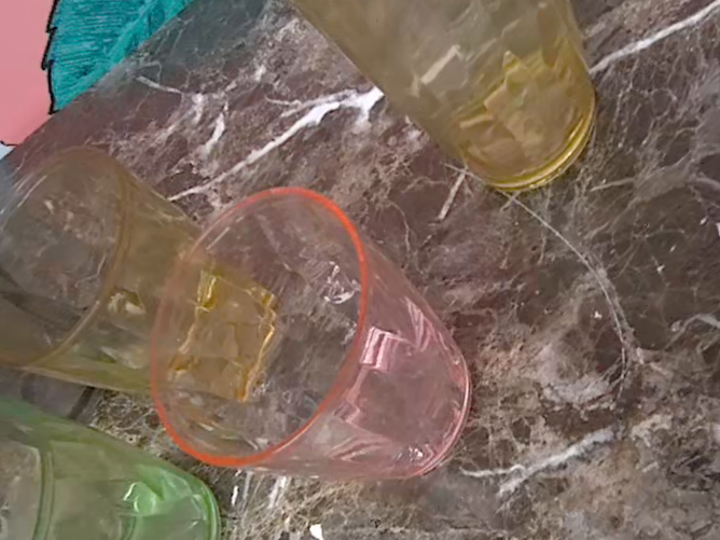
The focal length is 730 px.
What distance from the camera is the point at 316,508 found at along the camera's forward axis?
1.001ft

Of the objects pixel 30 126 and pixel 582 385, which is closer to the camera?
pixel 582 385

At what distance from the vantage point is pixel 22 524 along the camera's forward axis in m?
0.33

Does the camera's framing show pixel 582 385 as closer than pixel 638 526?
No

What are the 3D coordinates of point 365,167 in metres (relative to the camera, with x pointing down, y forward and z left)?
(-0.043, 0.362, -0.006)

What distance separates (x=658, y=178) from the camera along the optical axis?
0.27 m

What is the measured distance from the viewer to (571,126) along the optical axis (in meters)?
0.28

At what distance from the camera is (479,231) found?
311mm

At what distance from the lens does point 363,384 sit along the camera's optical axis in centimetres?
21.1

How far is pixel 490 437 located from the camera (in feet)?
0.89

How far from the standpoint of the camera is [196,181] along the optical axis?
0.43 m

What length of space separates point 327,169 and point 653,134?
0.529 feet

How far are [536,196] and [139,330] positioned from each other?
0.534 ft

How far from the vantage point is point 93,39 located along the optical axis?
52.1cm

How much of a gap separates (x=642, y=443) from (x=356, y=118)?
212 mm

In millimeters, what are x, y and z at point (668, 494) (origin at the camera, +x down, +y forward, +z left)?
(70, 223, -104)

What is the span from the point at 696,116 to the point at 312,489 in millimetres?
210

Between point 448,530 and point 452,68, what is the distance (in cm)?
15.3

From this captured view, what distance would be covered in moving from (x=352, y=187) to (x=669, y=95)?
15.1 cm

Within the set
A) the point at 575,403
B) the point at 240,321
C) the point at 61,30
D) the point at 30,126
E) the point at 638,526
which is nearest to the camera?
the point at 638,526

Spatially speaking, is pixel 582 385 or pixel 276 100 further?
pixel 276 100

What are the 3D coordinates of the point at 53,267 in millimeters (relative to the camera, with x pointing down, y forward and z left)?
(3, 332, 121)

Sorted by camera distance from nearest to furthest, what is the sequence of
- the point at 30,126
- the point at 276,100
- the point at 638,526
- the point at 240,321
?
the point at 638,526
the point at 240,321
the point at 276,100
the point at 30,126
